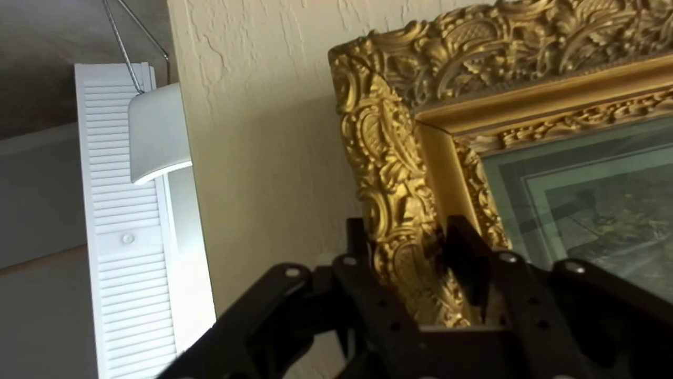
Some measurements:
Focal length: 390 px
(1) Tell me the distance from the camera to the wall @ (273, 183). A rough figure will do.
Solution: 22 cm
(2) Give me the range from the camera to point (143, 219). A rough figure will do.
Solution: 166 cm
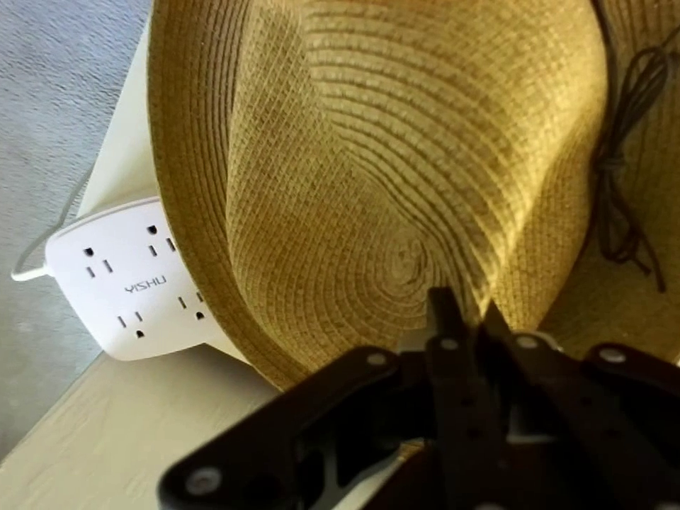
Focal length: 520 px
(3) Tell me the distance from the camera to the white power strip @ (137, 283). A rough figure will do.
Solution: 35 cm
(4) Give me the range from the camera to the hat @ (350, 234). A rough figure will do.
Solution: 20 cm
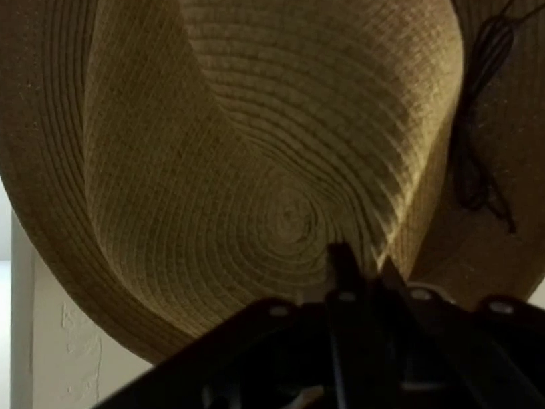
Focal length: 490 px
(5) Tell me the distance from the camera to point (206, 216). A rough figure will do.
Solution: 19 cm
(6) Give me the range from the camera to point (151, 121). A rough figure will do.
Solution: 19 cm
